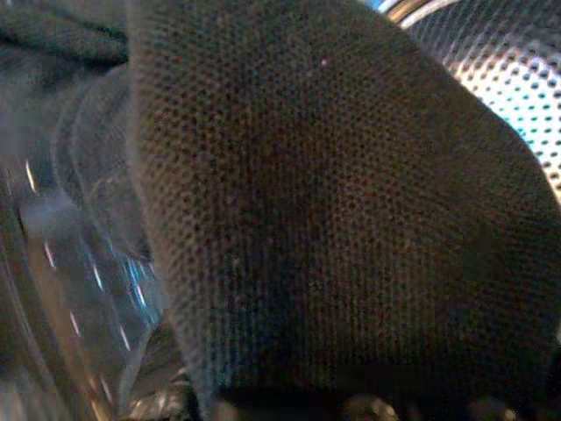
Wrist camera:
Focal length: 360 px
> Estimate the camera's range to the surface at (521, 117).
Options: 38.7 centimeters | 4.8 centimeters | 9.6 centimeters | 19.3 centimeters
38.7 centimeters
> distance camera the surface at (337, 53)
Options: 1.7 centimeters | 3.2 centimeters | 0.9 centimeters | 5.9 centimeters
5.9 centimeters
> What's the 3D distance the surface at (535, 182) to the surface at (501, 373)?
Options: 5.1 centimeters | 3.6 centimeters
3.6 centimeters
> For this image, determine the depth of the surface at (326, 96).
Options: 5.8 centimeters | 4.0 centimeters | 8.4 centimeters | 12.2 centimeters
5.8 centimeters
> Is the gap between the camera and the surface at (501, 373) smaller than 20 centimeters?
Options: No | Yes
Yes
